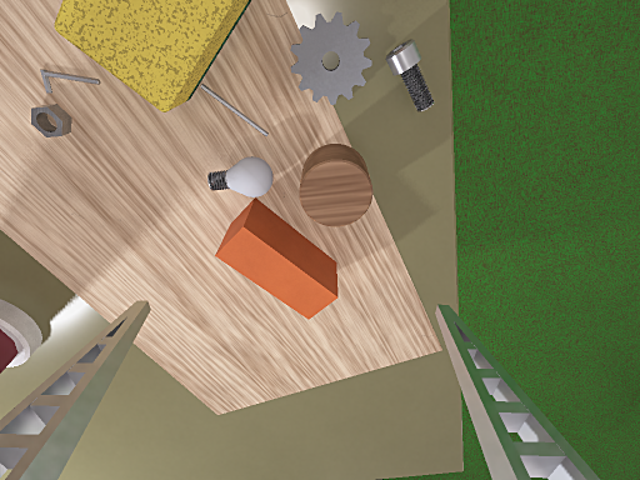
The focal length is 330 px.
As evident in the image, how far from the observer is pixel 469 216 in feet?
3.948

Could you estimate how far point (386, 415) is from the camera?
0.427 metres

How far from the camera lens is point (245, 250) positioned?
23.5 centimetres

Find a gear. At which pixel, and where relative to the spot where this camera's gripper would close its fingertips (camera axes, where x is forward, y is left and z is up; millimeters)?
[338, 44], offset (82, -20, 140)

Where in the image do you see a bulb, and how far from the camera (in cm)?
[244,178], 22.5 cm

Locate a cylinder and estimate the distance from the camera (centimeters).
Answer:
[335, 185], 21.8 centimeters

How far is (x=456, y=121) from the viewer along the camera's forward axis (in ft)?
3.364

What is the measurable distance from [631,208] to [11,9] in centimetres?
161.7

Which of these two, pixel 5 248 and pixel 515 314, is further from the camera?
pixel 515 314

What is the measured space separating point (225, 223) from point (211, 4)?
15.4 centimetres

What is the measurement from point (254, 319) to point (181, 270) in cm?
8.6

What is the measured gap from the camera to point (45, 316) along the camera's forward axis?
13.33 inches

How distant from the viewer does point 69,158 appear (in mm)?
247

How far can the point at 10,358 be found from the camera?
0.329 metres

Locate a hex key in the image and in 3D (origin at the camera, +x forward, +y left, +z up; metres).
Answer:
(65, 76), at (0.215, 0.165, 0.106)

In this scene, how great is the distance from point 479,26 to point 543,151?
1.470ft

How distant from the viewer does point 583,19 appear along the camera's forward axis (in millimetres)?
880

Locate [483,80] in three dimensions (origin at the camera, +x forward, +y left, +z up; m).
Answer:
(0.962, -0.473, 0.462)

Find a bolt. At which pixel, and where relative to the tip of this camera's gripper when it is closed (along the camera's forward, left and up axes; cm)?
(410, 73), offset (8.5, -6.5, 12.5)

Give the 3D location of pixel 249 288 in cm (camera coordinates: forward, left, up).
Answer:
(31.4, 6.7, -4.5)

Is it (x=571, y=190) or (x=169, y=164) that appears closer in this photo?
(x=169, y=164)

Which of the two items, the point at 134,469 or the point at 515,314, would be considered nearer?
the point at 134,469

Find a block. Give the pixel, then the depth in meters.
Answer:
(280, 260), 0.239 meters
